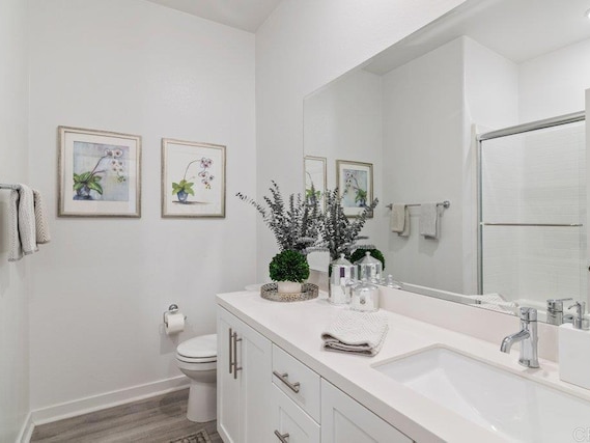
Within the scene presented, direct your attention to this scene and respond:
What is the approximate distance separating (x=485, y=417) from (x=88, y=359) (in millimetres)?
2358

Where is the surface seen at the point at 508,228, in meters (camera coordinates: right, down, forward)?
(0.69, 0.02, 1.07)

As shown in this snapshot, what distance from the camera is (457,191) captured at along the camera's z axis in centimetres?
123

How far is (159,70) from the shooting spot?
2470 millimetres

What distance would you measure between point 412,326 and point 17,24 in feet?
7.96

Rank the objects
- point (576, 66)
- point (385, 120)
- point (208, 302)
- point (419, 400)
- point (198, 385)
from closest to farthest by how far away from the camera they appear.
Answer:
point (419, 400) < point (576, 66) < point (385, 120) < point (198, 385) < point (208, 302)

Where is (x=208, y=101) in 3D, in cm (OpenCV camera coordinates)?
(-67, -94, 266)

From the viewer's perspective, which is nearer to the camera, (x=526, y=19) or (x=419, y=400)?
(x=419, y=400)

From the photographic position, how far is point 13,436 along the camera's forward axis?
1.71m

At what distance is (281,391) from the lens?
45.6 inches

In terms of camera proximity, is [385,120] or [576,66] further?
[385,120]

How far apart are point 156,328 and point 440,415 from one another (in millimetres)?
2242

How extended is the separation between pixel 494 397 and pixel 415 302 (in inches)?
19.8

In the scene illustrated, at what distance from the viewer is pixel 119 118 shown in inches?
92.5

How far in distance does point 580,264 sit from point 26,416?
278cm

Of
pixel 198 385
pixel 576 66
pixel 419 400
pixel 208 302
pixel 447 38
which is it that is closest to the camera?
pixel 419 400

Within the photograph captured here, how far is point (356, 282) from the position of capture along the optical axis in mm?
1590

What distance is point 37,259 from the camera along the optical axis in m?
2.13

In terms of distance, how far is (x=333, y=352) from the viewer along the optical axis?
102 centimetres

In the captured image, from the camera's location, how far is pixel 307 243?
1.84 m

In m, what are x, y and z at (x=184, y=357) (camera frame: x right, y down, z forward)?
(-0.67, 0.82, 2.05)

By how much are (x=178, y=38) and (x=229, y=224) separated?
4.74 feet

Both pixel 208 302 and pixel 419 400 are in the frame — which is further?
pixel 208 302
